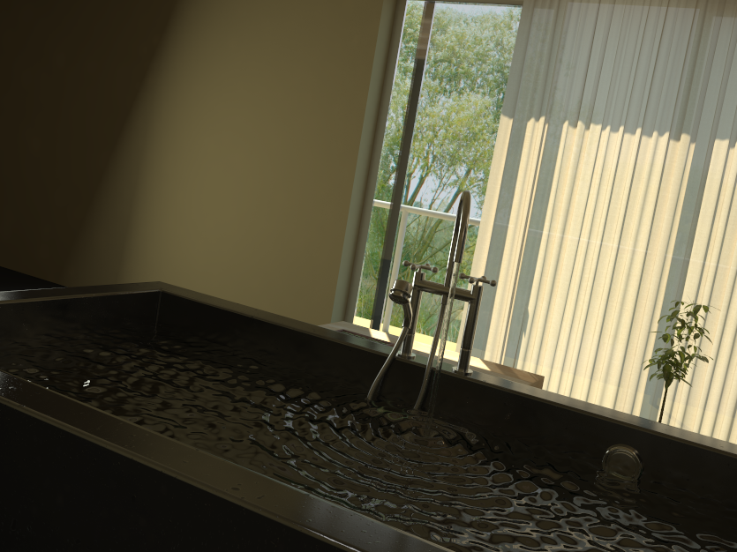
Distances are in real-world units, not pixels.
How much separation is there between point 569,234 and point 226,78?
2.46 m

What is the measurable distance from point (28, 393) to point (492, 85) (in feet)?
11.5

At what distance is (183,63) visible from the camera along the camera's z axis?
521 centimetres

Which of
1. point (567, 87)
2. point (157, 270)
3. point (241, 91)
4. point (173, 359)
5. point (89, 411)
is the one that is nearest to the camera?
point (89, 411)

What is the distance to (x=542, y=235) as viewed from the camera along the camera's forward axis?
4.06 metres

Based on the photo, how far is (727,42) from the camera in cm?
360

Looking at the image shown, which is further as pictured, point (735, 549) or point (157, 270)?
point (157, 270)

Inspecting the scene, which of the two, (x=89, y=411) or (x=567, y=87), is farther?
(x=567, y=87)

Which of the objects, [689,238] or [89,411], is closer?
[89,411]

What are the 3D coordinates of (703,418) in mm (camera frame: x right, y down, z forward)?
(1591, 677, 3715)

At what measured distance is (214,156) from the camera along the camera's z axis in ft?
16.8

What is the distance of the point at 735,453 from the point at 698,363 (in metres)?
2.18

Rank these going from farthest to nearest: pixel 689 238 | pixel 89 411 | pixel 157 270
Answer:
pixel 157 270 > pixel 689 238 > pixel 89 411

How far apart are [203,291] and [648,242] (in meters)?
2.84

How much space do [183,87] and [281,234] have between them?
49.6 inches

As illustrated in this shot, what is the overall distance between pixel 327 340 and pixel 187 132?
345 cm

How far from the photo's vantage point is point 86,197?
5.69 m

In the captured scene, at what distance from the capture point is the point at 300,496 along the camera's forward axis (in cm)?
111

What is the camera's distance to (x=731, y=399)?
367 cm

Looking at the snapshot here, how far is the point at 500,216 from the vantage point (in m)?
4.16

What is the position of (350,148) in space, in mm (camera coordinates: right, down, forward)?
(-104, -757, 4621)

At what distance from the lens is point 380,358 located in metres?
2.07

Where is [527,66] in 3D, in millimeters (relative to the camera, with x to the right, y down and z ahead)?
(835, -1101, 4060)
